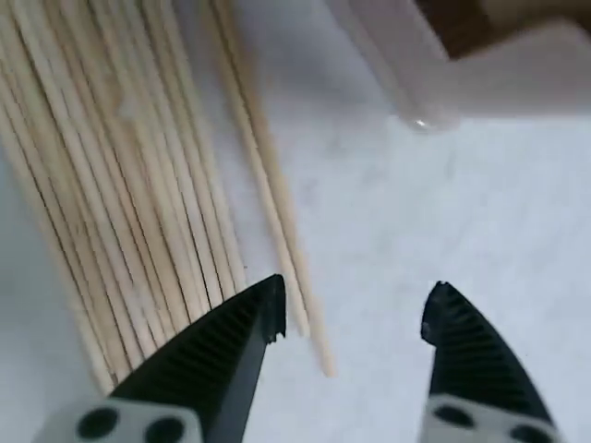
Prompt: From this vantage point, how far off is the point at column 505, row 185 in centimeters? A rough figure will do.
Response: approximately 18 centimetres

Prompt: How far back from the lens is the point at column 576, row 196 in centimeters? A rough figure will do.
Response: approximately 19 centimetres

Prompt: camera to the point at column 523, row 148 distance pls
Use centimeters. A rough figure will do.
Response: approximately 18 centimetres

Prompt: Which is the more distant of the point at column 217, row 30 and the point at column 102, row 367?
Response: the point at column 102, row 367

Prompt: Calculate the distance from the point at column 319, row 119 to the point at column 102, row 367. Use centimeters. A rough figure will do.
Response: approximately 14 centimetres

